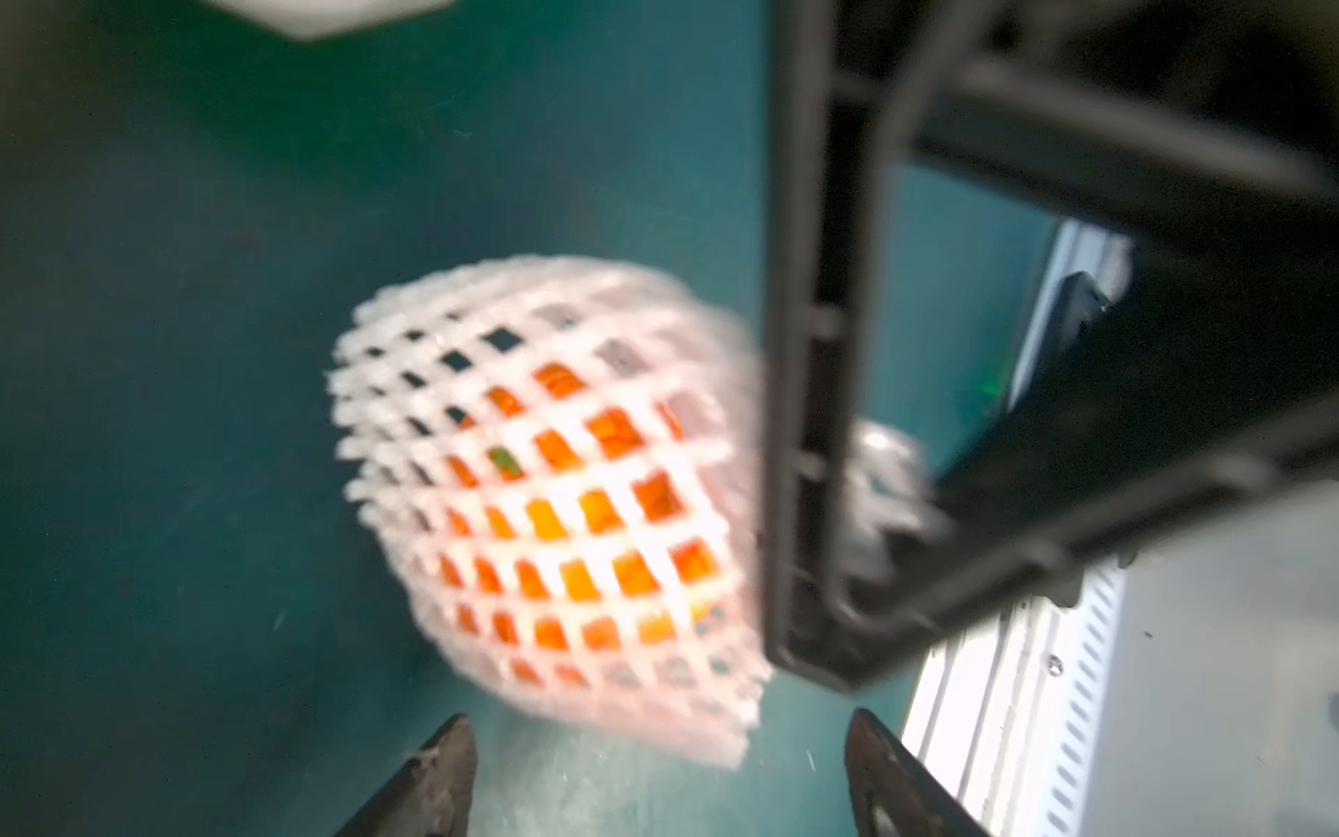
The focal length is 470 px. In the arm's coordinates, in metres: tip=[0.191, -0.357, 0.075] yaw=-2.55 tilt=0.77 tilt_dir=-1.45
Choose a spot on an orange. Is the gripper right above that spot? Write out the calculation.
Orange: pixel (655, 495)
Going straight down, the gripper lands at: (584, 646)
Gap right in the picture ≈ -0.010 m (as if seen from straight overhead; perspective puts the point's pixel right of the landing spot)
Gap up in the picture ≈ 0.038 m
Picture right, in the arm's axes = (cos(yaw), sin(yaw)) = (cos(-2.55), sin(-2.55)) = (-0.830, -0.558)
Picture up, in the arm's axes = (-sin(yaw), cos(yaw)) = (0.558, -0.830)
Move = gap right × picture right + gap up × picture up = -0.010 × (-0.830, -0.558) + 0.038 × (0.558, -0.830) = (0.030, -0.026) m
Goal = tip + move = (0.191, -0.357) + (0.030, -0.026) = (0.221, -0.383) m
Length of the move = √(0.030² + (-0.026)²) = 0.040 m
Lined up (within 0.02 m)? 0.040 ≥ 0.02, so no
